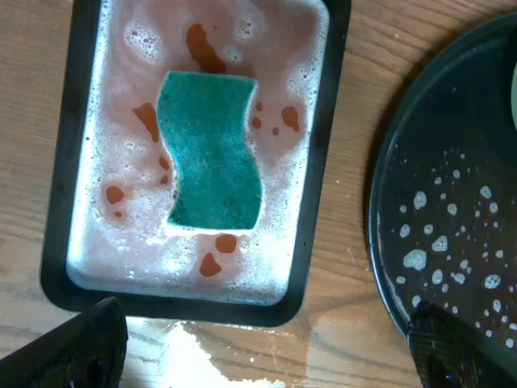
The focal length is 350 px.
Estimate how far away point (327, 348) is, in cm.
31.5
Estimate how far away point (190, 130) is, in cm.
26.0
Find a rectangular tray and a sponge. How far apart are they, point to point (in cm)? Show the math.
Rectangular tray: at (73, 298), depth ≈ 25.1 cm
Sponge: at (203, 98), depth ≈ 26.2 cm
Offset across the image ≈ 17.3 cm
Depth offset = 26.2 - 25.1 = 1.1 cm
Straight-line distance = √(offset across the image² + depth offset²) = √(17.3² + 1.1²) = 17.3 cm
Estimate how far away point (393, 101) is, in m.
0.308
